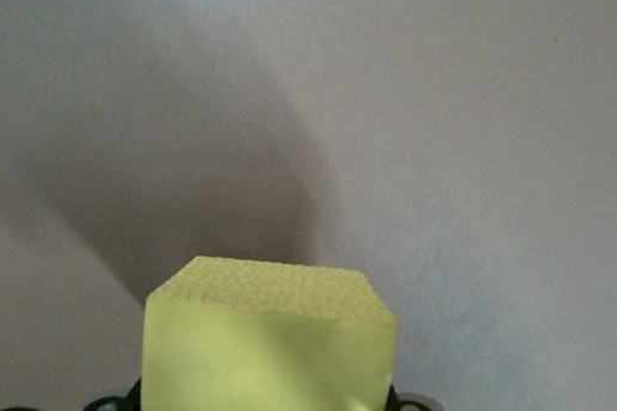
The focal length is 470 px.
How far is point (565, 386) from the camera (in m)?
0.224
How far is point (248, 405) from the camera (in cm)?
11.2
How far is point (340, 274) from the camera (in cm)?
16.3
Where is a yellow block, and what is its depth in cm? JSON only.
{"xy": [268, 356], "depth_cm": 11.1}
